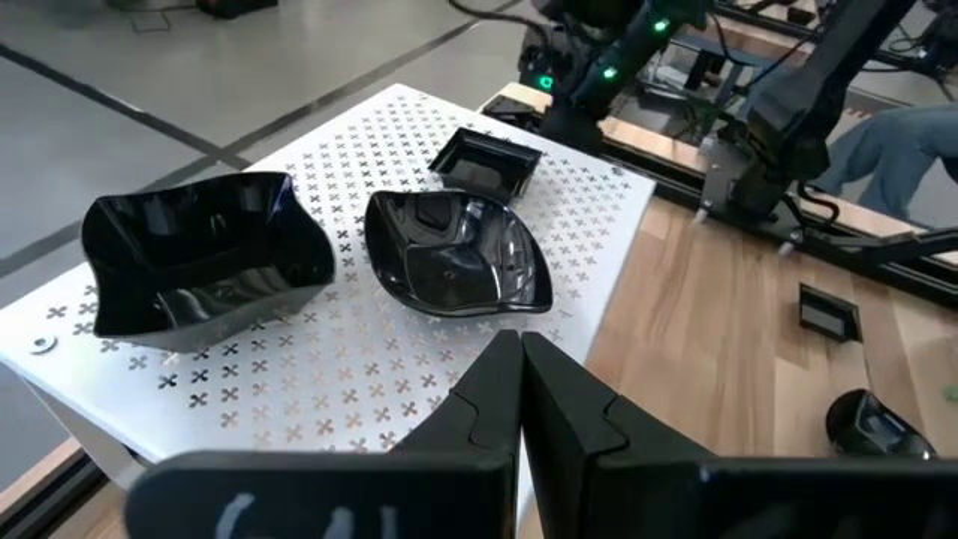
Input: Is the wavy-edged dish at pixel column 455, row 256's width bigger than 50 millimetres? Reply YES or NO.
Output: YES
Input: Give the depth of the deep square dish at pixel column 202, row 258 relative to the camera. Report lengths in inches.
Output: 9.2
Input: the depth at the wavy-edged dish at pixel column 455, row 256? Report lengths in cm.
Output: 24.7
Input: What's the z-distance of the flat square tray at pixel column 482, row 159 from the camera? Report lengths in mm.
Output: 334
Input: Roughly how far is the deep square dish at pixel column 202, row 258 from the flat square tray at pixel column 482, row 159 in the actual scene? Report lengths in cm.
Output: 18.3
